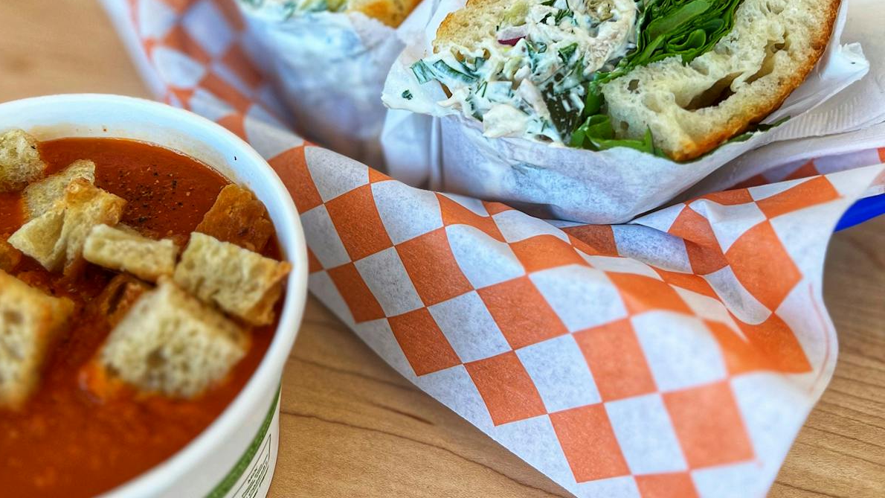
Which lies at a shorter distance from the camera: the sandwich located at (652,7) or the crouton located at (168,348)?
the crouton
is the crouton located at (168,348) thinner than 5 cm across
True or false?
true
